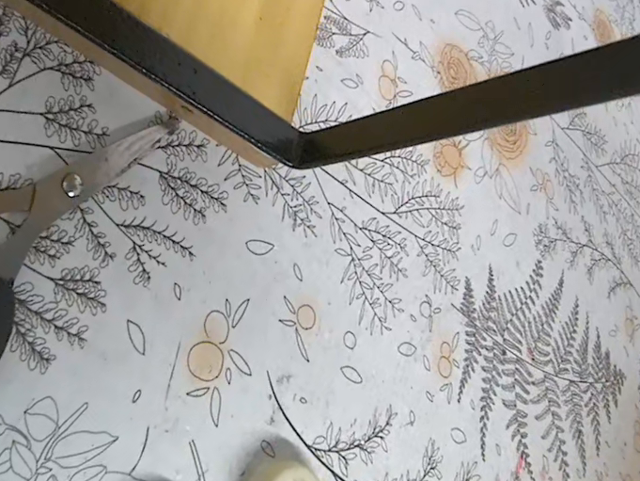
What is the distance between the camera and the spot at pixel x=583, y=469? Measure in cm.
Its depth is about 33.9 cm.
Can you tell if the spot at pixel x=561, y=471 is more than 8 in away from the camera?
yes
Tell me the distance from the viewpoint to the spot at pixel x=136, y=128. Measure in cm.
Maybe 17.9 cm.
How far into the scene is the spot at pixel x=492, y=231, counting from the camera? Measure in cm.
Approximately 30.4 cm.
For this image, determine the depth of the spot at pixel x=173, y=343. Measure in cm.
Looks like 18.3 cm.
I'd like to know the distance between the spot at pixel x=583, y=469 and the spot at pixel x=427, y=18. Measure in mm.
I'd say 221 mm.
